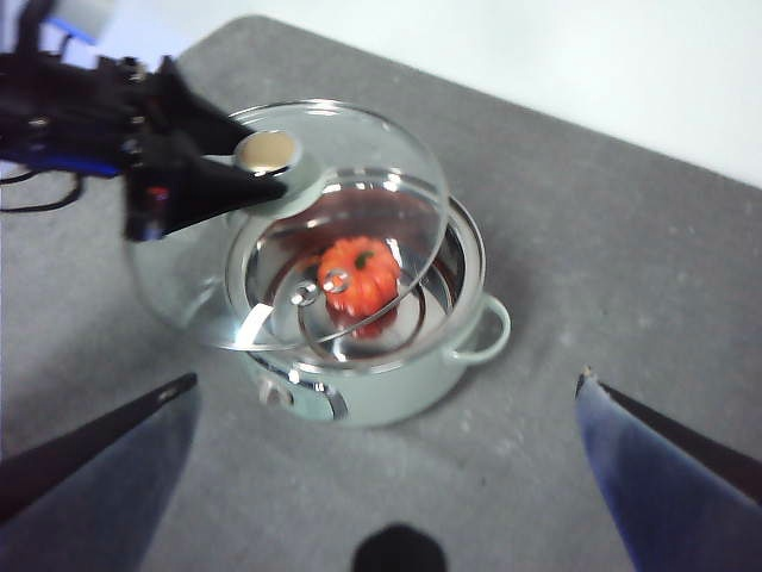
Operator: Project the fingertip-to-pumpkin vector onto the approach axis: how long is it?
Robot: 360 millimeters
Operator: From the wrist camera, does the pumpkin show up left or right of the gripper?
Robot: Left
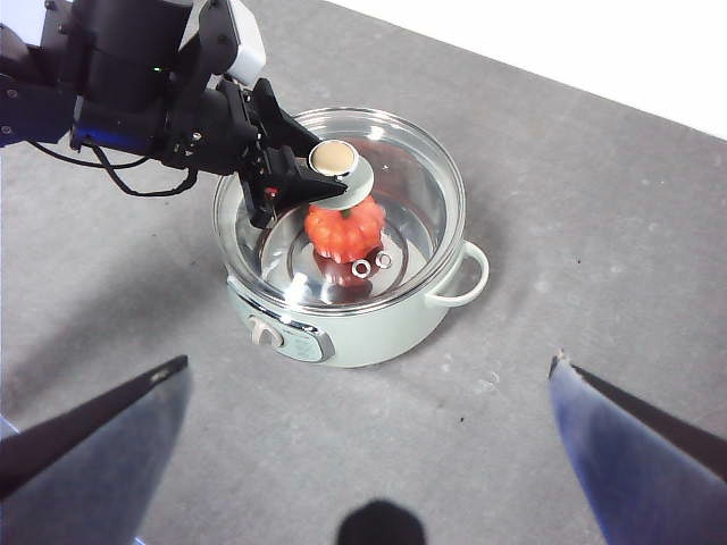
Operator: Project the fingertip-to-pot at pixel (x=342, y=329) vector onto the approach axis: how long is it?
Robot: 279 millimeters
Operator: From the wrist camera, does the orange pumpkin at pixel (x=343, y=233) show up left or right of the gripper?
Robot: Left
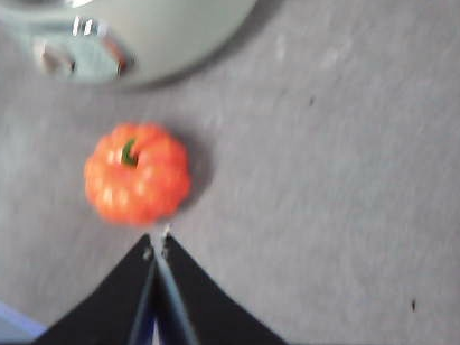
Operator: Project the fingertip-to-pumpkin vector onto the approach axis: how long is it?
Robot: 229 millimeters
Operator: From the wrist camera, does the pumpkin show up left or right of the gripper?
Robot: Left
